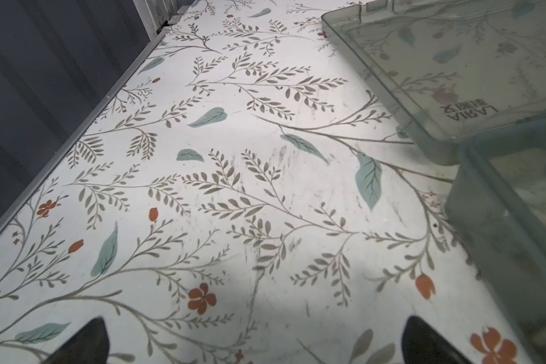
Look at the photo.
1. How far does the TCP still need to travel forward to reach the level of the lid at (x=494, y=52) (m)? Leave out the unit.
0.175
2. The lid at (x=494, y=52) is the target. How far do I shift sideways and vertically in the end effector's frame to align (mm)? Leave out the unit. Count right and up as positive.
[184, 58]
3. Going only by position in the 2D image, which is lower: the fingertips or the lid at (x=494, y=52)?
the fingertips
